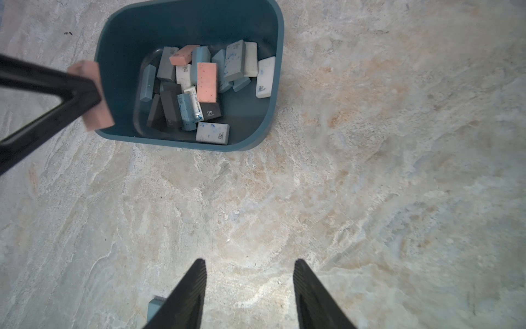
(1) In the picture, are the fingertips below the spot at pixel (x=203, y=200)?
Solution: Yes.
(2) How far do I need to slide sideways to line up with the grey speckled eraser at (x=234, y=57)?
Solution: Left by 0.02 meters.
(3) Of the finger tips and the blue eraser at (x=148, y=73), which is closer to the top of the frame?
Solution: The blue eraser at (x=148, y=73).
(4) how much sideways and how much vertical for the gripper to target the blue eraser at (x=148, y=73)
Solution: Left by 0.15 meters, then up by 0.08 meters.
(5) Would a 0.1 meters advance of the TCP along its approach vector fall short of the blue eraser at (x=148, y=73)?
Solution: Yes.
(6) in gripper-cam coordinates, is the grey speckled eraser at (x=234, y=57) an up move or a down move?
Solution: Up.
